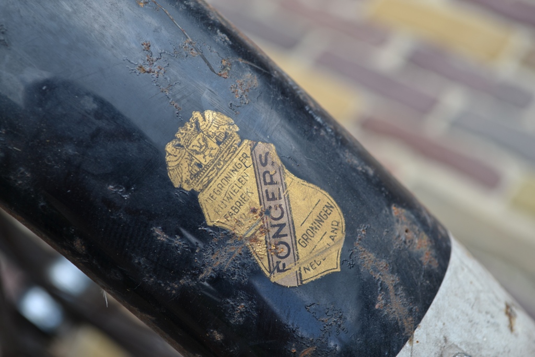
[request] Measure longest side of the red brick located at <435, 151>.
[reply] 18.5 cm
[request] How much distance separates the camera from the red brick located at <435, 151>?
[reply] 95.6 cm
